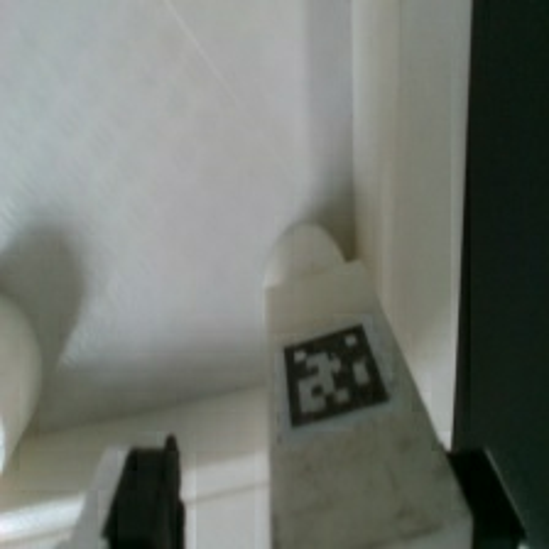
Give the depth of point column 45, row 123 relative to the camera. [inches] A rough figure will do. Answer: 5 in
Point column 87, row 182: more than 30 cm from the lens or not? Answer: no
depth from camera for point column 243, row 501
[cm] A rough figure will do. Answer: 13 cm
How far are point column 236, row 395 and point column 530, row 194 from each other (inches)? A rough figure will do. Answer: 5 in
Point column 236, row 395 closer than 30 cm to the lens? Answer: yes
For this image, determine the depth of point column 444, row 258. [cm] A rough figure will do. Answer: 12 cm
